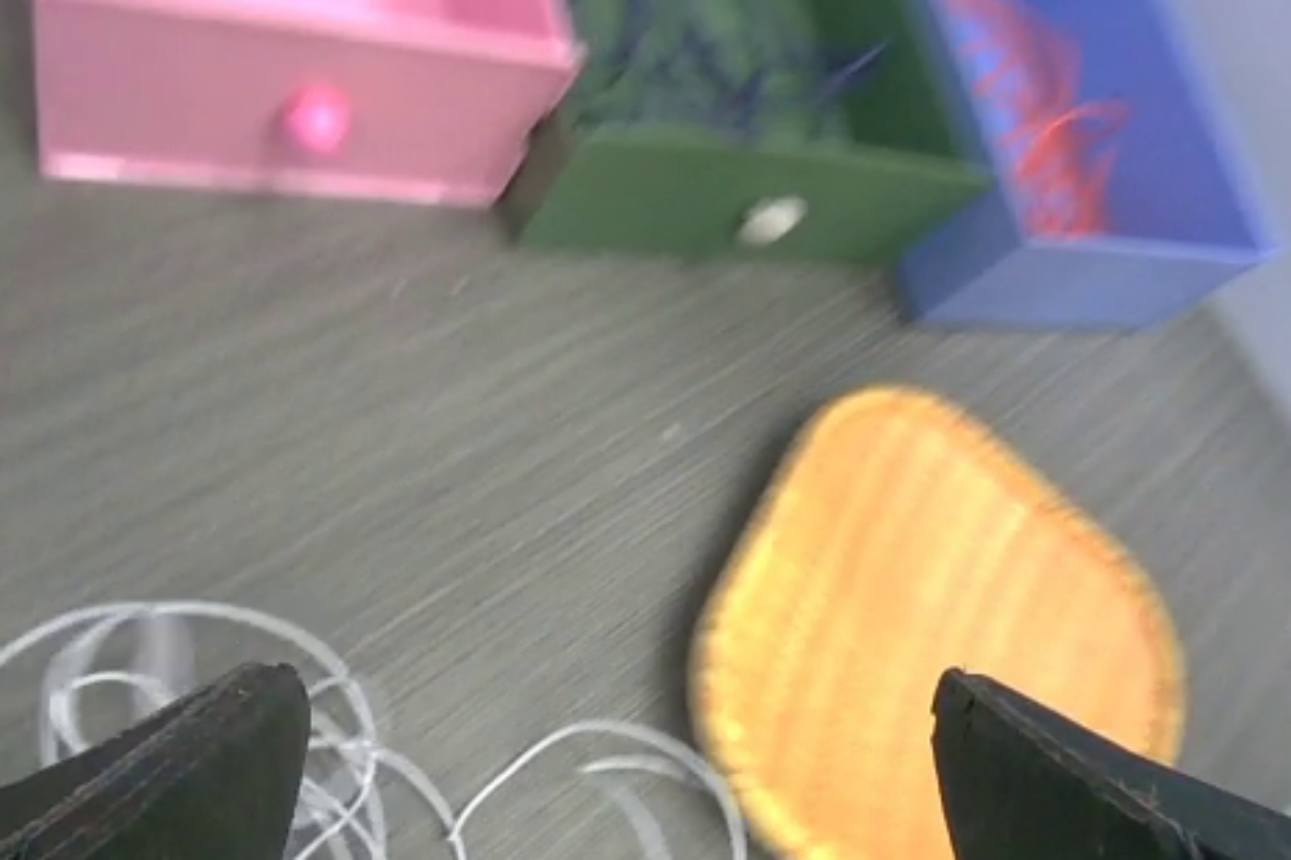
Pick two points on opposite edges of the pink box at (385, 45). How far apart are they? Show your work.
Actual span ≈ 14.9 cm
Opposite edges: (37, 45), (576, 45)
Apparent span = 576 - 37 = 539 px
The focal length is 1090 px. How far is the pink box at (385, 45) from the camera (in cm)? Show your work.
Depth = focal length * actual span / apparent span = 1090 * 14.9 / 539 = 30.1 cm
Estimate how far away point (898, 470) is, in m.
0.422
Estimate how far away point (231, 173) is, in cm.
34.5
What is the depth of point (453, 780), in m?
0.320
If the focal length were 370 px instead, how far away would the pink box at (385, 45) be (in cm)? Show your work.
Depth = focal length * actual span / apparent span = 370 * 14.9 / 539 = 10.2 cm
